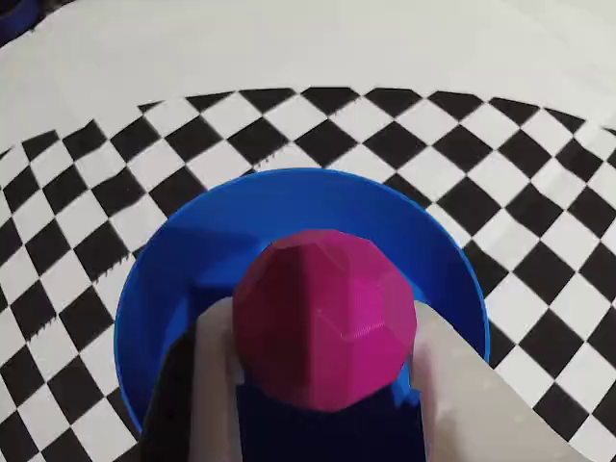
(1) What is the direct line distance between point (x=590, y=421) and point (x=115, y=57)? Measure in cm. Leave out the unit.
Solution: 27.7
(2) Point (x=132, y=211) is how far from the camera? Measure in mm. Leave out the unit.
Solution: 194
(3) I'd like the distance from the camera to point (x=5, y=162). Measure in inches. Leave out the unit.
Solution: 8.2
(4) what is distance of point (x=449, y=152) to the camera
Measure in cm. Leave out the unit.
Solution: 21.1
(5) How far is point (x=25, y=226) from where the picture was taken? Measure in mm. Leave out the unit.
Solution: 190
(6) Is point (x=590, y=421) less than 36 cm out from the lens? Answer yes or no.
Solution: Yes
